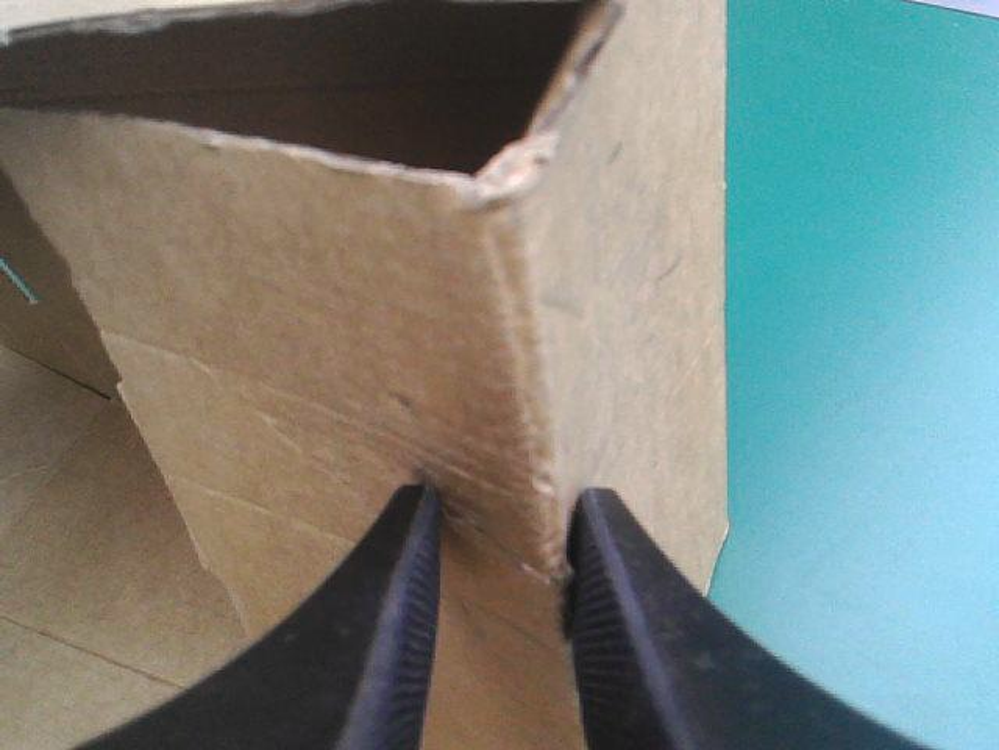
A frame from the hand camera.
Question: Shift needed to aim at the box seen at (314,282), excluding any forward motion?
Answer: Left: 2.6 cm, up: 4.3 cm.

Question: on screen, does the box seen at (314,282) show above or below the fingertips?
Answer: Above.

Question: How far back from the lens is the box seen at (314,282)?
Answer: Roughly 10.6 cm.

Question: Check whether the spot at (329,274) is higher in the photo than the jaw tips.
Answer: Yes.

